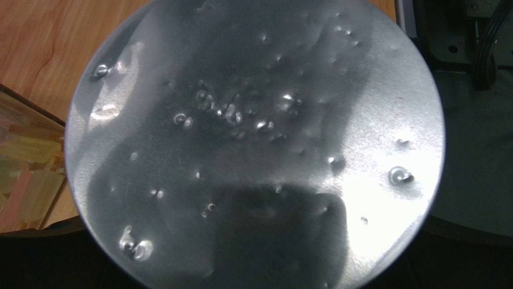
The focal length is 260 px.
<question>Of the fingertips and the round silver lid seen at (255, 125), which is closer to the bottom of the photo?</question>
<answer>the fingertips</answer>
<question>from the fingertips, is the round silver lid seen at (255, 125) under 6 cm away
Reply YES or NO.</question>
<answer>NO</answer>
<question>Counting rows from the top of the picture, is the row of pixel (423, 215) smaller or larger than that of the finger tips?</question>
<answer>larger</answer>
